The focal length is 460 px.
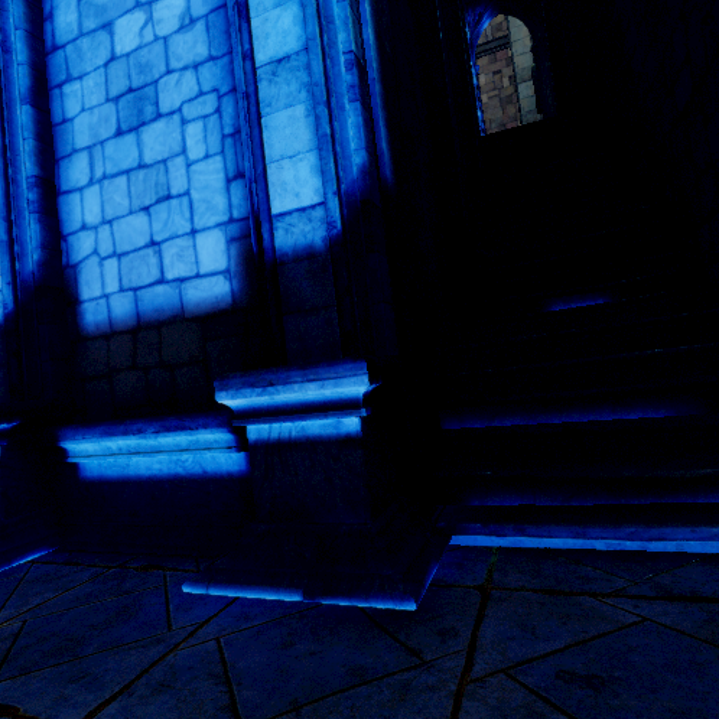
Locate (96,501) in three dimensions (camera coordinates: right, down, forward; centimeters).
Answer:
(-216, 116, 383)

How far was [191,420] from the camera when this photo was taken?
10.7 feet

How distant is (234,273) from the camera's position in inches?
139

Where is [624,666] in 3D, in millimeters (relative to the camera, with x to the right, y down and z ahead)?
(923, 1066, 1630)

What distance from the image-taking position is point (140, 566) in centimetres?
315

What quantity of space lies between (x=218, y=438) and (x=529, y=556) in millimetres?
2113

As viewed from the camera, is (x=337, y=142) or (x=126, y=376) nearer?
(x=337, y=142)

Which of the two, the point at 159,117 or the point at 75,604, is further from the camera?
the point at 159,117

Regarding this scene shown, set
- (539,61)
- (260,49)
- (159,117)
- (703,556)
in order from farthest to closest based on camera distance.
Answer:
(539,61) → (159,117) → (260,49) → (703,556)

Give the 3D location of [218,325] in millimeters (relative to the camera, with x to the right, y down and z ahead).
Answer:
(-1093, -267, 3588)

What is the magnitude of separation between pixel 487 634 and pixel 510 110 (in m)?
19.8

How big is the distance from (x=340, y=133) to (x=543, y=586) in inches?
111

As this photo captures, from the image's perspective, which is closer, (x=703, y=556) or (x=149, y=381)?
(x=703, y=556)

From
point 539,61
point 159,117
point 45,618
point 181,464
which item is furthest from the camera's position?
point 539,61

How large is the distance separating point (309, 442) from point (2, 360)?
3.12m

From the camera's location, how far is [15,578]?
10.6 feet

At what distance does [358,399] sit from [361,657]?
3.80 ft

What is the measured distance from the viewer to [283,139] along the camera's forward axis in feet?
9.63

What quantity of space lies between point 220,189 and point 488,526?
3.08 m

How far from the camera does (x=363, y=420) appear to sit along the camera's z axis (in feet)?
8.45

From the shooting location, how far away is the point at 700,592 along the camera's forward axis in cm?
203

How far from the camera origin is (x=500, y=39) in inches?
694

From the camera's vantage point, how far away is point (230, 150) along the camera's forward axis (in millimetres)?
3526
